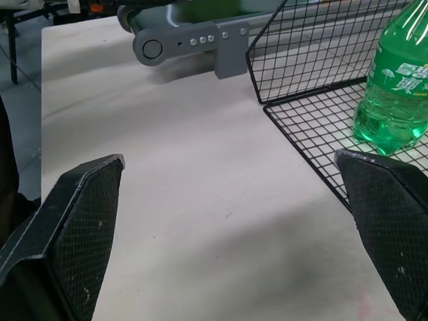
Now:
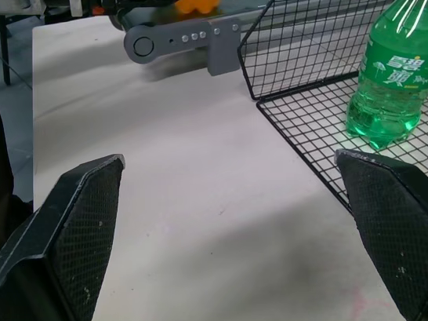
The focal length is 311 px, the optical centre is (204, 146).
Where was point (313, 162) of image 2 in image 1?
[320, 167]
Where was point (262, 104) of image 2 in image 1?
[269, 108]
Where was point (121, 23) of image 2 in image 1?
[130, 26]
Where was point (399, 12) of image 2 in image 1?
[409, 20]
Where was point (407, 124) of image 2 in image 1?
[414, 131]
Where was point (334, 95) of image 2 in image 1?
[341, 100]
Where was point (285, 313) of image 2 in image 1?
[289, 318]
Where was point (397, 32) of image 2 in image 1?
[407, 39]
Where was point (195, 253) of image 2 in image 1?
[200, 256]
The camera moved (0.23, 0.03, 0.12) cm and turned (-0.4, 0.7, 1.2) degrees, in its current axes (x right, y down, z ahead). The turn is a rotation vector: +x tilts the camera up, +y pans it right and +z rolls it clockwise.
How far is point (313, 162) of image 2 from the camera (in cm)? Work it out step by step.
In image 1: (320, 167)
Lens distortion: small
Without the rotation = (320, 167) rotated by (0.4, -0.7, -1.2) degrees = (316, 162)
Shift in x = 316 - 313 = 3 px, too small to triangulate
Depth ~ 27.6 cm
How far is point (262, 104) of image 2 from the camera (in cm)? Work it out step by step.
In image 1: (269, 108)
Lens distortion: small
Without the rotation = (269, 108) rotated by (0.4, -0.7, -1.2) degrees = (264, 105)
Shift in x = 264 - 262 = 2 px, too small to triangulate
Depth ~ 33.9 cm
